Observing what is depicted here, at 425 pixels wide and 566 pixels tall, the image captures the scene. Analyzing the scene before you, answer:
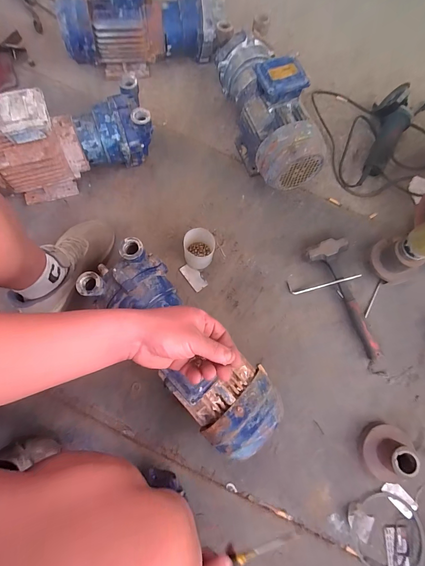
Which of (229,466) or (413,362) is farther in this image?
(413,362)

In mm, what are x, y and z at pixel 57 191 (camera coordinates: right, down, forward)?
(-433, -257, 777)

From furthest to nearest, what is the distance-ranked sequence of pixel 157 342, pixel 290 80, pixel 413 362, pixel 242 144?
pixel 242 144, pixel 413 362, pixel 290 80, pixel 157 342

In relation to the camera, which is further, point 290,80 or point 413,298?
point 413,298

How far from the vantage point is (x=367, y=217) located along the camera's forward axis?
2.747 feet

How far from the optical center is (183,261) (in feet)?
2.511

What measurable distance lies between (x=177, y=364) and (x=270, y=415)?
25.1cm

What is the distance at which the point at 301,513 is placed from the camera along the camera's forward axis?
0.667 metres

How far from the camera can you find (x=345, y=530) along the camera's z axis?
0.667 m

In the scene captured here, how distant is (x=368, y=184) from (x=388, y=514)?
0.842 m

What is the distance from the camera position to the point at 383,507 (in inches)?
26.89

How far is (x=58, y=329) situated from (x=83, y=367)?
0.178 ft

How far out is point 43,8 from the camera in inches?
36.53

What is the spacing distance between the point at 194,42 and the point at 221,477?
45.53 inches

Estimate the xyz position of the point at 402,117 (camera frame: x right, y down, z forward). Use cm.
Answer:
(55.9, -49.0, 83.8)

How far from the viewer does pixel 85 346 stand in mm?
320

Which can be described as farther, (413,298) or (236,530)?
(413,298)

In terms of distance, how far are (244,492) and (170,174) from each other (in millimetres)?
830

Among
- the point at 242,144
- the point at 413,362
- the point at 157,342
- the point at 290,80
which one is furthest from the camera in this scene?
the point at 242,144

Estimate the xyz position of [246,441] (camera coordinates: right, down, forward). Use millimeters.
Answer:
(60, 283, 526)

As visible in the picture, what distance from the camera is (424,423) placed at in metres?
0.726

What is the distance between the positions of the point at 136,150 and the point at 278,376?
679 mm

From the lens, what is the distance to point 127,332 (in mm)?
336
